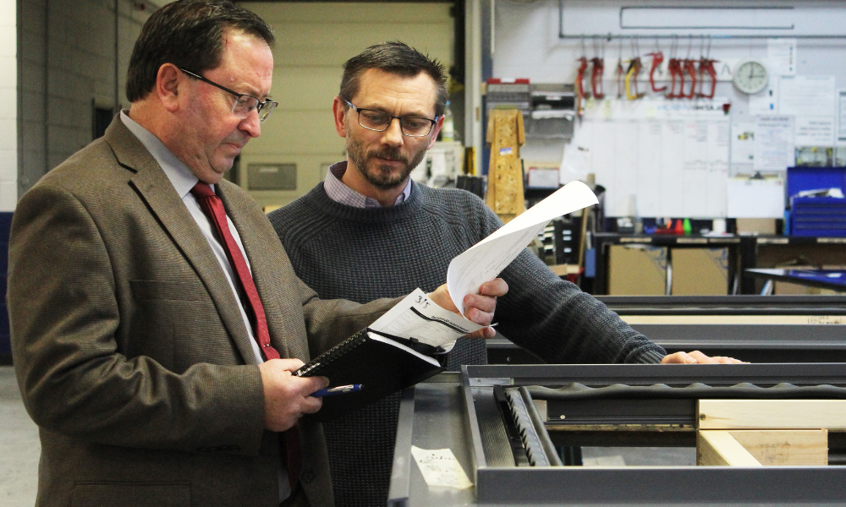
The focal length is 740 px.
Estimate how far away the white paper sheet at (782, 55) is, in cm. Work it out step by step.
Opposite edges: (781, 39), (781, 76)
True size ≈ 35.2 cm
Apparent size = 76 − 39 = 37 px
Distance from the camera = focal length × true size / apparent size = 740 × 35.2 / 37 = 704.0 cm
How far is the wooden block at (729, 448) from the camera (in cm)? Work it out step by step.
Opposite edges: (697, 463), (762, 464)
True size ≈ 9.3 cm
Apparent size = √((762 − 697)² + (464 − 463)²) = 65 px
Distance from the camera = focal length × true size / apparent size = 740 × 9.3 / 65 = 105.9 cm
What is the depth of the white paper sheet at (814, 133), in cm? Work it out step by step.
Opposite edges: (794, 131), (834, 131)
True size ≈ 37.2 cm
Apparent size = 834 − 794 = 40 px
Distance from the camera = focal length × true size / apparent size = 740 × 37.2 / 40 = 688.2 cm
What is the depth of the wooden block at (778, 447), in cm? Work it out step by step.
Opposite edges: (728, 432), (827, 432)
True size ≈ 14.9 cm
Apparent size = 827 − 728 = 99 px
Distance from the camera = focal length × true size / apparent size = 740 × 14.9 / 99 = 111.4 cm
